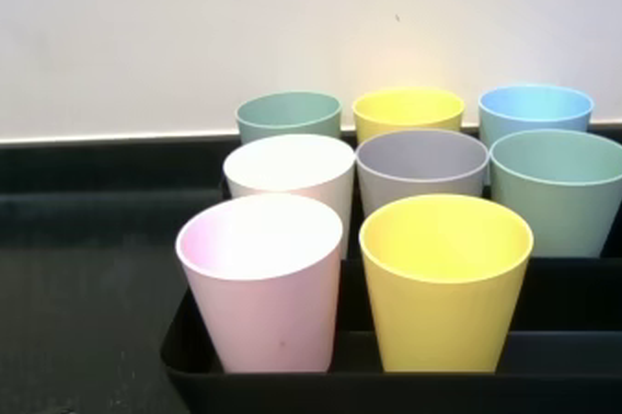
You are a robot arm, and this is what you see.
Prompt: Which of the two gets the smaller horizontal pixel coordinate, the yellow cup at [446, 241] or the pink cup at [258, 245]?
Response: the pink cup

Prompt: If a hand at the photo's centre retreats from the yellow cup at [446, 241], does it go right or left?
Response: left

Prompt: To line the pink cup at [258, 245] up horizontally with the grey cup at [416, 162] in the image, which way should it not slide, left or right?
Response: left

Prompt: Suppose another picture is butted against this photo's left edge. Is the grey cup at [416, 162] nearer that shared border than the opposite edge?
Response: no

